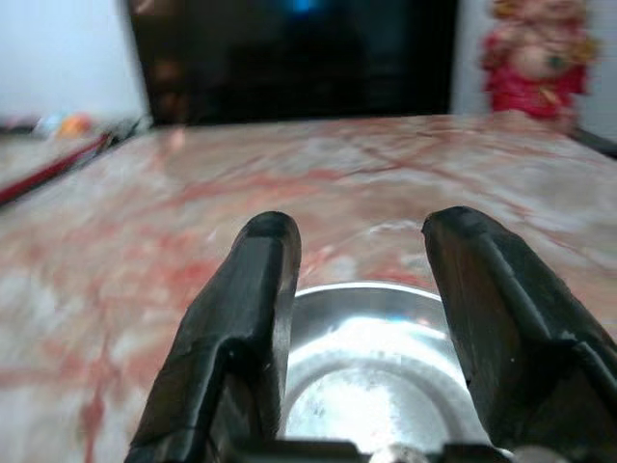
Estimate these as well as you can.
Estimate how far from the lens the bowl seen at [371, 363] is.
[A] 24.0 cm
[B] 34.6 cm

[A]

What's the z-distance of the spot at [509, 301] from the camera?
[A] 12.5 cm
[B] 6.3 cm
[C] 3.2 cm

[B]

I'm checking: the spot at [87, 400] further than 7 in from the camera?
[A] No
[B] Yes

[B]

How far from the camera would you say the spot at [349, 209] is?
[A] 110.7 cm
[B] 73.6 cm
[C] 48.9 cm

[C]

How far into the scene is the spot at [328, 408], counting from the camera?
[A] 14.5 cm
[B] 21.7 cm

[B]

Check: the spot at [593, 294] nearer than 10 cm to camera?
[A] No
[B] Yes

[A]

